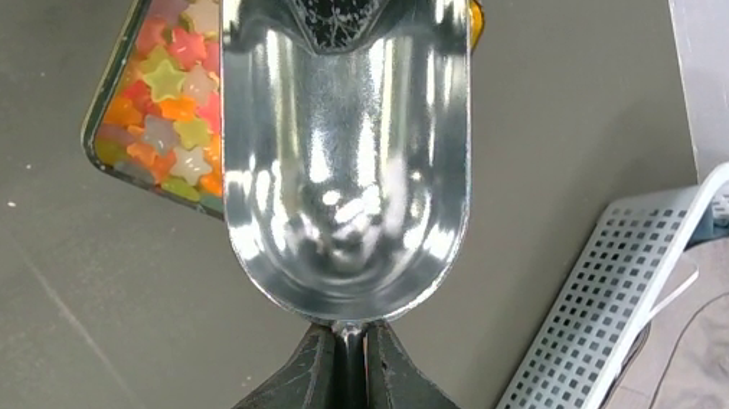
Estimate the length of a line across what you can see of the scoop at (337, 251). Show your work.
Real size ≈ 4.7 cm
Edges: (235, 251), (457, 251)
Size in the image = 457 - 235 = 222 px
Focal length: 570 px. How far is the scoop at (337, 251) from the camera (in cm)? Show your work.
Depth = focal length · real size / size in the image = 570 · 4.7 / 222 = 12.1 cm
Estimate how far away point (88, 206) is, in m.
0.299
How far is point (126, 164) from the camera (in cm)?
28.2
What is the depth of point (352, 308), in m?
0.120
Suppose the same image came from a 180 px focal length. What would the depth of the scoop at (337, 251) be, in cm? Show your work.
Depth = focal length · real size / size in the image = 180 · 4.7 / 222 = 3.8 cm
